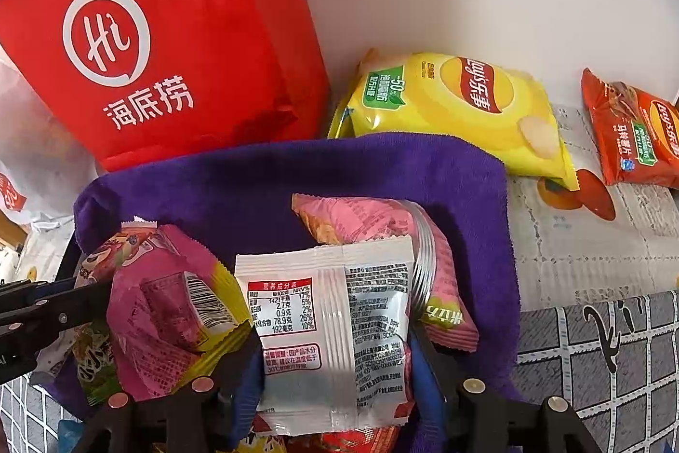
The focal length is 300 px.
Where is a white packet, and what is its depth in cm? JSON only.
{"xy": [331, 310], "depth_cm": 9.4}
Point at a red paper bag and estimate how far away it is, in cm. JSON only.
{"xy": [165, 42], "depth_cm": 11.9}
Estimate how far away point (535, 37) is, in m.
0.173
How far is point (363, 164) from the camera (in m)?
0.180
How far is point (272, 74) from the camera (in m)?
0.145
